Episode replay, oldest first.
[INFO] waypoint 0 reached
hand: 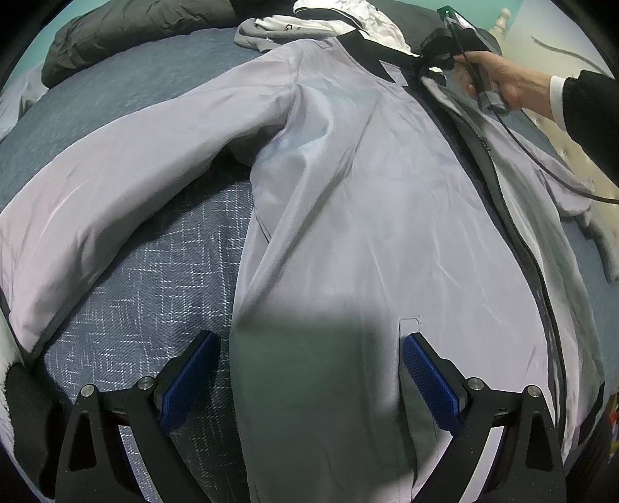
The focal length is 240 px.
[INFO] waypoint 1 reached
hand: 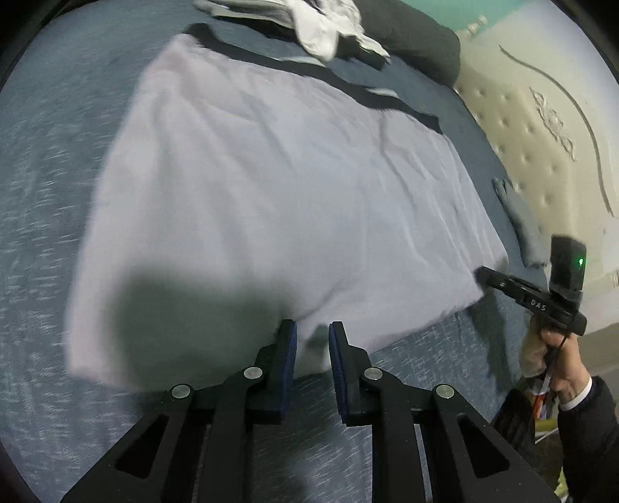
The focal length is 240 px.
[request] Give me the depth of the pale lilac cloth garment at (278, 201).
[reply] 13.9 centimetres
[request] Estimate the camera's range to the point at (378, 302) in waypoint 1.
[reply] 17.3 centimetres
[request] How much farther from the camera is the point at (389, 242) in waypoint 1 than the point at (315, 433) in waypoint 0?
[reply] 10.0 centimetres
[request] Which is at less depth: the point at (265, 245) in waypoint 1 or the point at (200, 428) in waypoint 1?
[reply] The point at (200, 428) in waypoint 1
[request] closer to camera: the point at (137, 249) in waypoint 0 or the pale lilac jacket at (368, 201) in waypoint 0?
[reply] The point at (137, 249) in waypoint 0
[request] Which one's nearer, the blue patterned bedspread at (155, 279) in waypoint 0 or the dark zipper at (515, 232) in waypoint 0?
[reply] The blue patterned bedspread
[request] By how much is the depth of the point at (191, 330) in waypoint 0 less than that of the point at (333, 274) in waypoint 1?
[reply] 5.0 centimetres
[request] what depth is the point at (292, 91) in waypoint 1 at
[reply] 17.0 centimetres
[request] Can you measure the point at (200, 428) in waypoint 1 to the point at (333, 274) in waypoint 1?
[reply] 11.7 centimetres
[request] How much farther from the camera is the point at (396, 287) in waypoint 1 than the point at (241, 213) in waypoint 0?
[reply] 4.8 centimetres
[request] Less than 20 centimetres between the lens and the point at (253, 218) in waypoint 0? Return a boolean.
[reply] True
